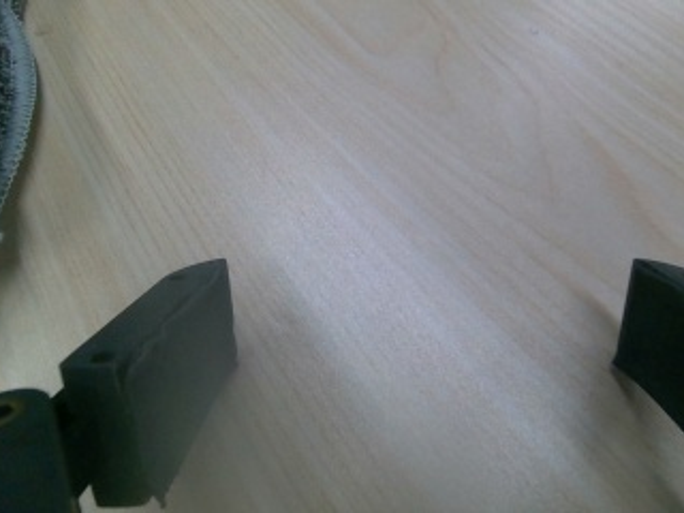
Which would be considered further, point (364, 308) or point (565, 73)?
point (565, 73)

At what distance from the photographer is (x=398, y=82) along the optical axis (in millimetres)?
139

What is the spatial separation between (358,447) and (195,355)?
0.125 feet

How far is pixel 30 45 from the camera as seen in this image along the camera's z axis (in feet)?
0.529

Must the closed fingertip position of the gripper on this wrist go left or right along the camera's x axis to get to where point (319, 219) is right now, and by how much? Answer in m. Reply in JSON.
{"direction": "left", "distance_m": 0.025}

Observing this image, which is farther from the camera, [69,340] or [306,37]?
[306,37]

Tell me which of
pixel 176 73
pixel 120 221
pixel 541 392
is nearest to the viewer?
pixel 541 392

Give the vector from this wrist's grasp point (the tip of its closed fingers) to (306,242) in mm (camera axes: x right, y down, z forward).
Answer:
(-28, -12, 5)

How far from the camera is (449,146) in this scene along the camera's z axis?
0.126 metres

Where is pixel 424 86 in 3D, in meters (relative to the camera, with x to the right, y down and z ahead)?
(0.025, -0.051, 0.138)

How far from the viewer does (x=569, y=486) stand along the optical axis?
3.34 inches

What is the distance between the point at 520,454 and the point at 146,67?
152mm

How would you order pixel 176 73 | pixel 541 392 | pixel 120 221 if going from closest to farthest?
pixel 541 392 → pixel 120 221 → pixel 176 73

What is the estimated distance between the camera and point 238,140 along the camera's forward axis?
13.4 cm

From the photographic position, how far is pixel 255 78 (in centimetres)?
14.5

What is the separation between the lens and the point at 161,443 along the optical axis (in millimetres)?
68

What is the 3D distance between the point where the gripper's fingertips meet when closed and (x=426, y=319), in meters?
0.009

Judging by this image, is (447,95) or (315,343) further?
(447,95)

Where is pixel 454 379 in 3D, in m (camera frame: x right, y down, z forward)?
(0.024, 0.026, 0.097)

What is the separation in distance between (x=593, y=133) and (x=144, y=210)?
124 mm

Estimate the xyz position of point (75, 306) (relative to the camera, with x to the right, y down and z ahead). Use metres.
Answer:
(-0.062, 0.012, 0.114)

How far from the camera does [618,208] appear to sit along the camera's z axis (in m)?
0.112

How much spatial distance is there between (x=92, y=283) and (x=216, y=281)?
0.050 metres

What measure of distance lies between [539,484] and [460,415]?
1.9 cm

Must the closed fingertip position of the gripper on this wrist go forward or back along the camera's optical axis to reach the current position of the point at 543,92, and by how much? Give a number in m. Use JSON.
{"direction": "forward", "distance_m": 0.022}

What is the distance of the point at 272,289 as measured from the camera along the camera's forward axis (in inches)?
4.37

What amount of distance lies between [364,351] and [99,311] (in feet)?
0.206
